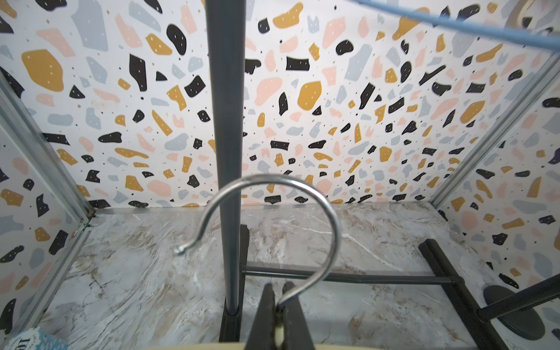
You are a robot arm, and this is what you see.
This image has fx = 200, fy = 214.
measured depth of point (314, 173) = 614 millimetres
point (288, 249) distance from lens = 529 millimetres
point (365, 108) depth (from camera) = 506 millimetres
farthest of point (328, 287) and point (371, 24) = Point (328, 287)
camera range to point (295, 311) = 75 millimetres
